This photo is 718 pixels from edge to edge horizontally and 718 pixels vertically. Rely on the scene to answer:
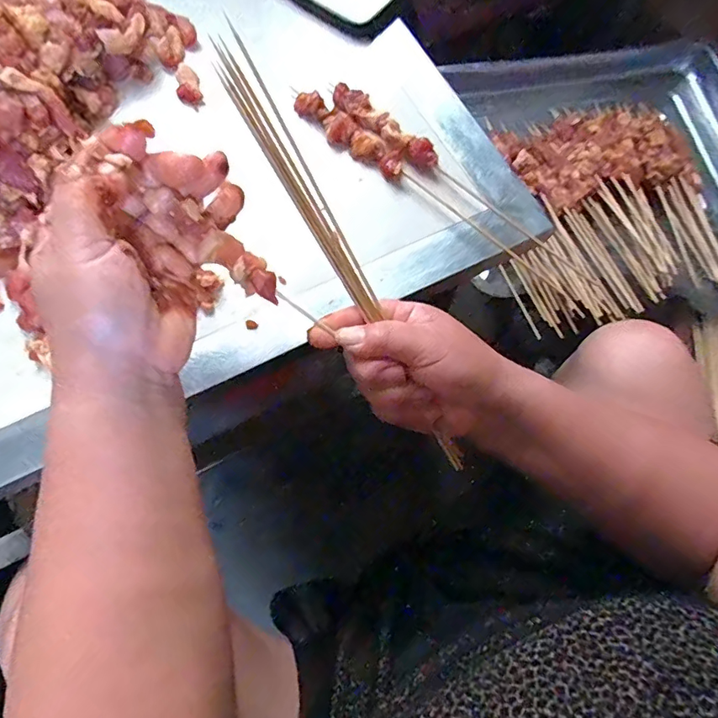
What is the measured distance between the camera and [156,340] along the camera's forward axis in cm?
24.7

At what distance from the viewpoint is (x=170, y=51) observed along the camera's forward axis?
434 millimetres

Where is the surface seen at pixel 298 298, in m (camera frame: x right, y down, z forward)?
(-0.046, -0.046, 0.370)

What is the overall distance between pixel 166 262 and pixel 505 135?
52.3cm

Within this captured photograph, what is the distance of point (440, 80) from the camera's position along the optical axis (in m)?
0.441

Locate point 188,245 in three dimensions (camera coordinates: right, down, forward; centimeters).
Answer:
(-9.7, -6.5, 27.7)

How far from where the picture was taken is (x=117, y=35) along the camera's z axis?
40.5 cm

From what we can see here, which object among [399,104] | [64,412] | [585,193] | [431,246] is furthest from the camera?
[585,193]

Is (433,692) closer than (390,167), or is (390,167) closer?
(433,692)

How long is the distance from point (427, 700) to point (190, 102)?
46.8 centimetres

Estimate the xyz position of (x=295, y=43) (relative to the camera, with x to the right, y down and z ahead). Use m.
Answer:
(-0.060, -0.298, 0.459)

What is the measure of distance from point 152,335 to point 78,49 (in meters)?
0.312

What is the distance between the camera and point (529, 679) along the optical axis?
23.8 cm

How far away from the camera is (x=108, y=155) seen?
0.788 ft

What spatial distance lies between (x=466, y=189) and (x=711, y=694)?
34.3 cm

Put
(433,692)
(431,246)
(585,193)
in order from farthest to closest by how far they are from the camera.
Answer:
(585,193)
(431,246)
(433,692)

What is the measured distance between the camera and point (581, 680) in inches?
9.07

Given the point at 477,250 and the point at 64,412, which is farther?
the point at 477,250

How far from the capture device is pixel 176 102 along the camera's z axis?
42.4cm

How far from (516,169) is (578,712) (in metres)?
0.563

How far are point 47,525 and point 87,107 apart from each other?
0.350 m

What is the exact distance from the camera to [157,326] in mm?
247

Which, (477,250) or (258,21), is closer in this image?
(477,250)
